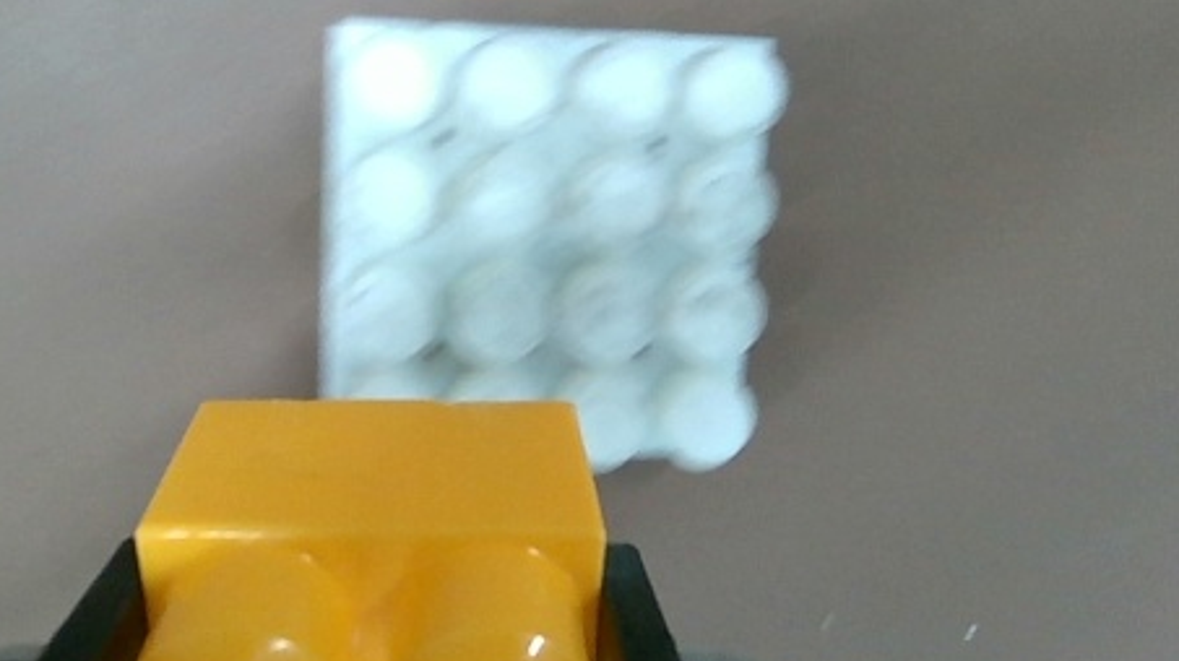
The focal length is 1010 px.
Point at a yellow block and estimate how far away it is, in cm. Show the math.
Location: (350, 558)
Edge pixels: (149, 601), (597, 601)
Size in the image = 597 − 149 = 448 px
Real size ≈ 6.0 cm
Distance from the camera = focal length × real size ÷ size in the image = 1010 × 6.0 ÷ 448 = 13.5 cm
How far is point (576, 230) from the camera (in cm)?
29.1
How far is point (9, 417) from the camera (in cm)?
28.9
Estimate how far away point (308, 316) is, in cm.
29.8
